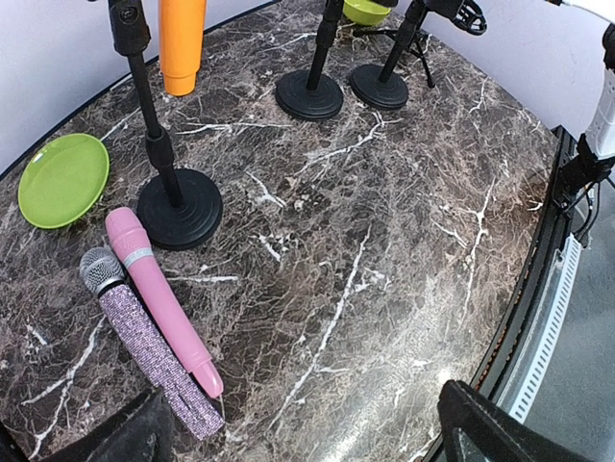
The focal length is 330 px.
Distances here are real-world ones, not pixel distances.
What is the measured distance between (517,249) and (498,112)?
0.326 meters

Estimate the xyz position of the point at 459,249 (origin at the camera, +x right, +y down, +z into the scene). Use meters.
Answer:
(0.232, 0.025, 0.439)

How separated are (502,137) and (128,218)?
26.20 inches

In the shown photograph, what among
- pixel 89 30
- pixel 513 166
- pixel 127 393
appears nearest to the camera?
pixel 127 393

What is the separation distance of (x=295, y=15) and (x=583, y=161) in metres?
0.665

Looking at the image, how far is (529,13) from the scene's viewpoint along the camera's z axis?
20.34 inches

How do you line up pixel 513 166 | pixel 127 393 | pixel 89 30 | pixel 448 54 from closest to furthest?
pixel 127 393 → pixel 89 30 → pixel 513 166 → pixel 448 54

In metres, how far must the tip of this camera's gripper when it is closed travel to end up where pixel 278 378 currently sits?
0.269

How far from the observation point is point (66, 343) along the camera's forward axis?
30.8cm

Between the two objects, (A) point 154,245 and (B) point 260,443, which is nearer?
(B) point 260,443

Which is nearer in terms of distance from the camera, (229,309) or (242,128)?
(229,309)

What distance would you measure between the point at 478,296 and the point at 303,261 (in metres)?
0.255

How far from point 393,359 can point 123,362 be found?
31.4 centimetres

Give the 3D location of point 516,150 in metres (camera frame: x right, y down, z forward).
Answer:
(0.438, -0.165, 0.553)

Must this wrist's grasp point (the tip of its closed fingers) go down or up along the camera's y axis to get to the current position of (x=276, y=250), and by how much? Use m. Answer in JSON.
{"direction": "up", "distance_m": 0.032}

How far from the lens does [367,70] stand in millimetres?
534

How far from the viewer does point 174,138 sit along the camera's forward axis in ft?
1.430

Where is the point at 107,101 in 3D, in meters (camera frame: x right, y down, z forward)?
(-0.312, -0.212, 0.445)

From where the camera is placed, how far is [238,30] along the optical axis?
0.555 metres

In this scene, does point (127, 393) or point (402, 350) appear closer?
point (127, 393)

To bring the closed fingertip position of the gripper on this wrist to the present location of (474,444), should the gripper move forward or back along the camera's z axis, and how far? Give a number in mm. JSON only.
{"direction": "back", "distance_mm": 24}

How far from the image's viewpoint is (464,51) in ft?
2.338

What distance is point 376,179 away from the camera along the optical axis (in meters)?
0.461

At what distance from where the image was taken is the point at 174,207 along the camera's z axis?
0.375 m

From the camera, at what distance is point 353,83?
1.710 feet

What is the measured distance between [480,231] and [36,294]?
2.074ft

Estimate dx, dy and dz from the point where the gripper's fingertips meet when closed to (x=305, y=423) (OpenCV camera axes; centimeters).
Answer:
(0.4, 15.5, 23.0)
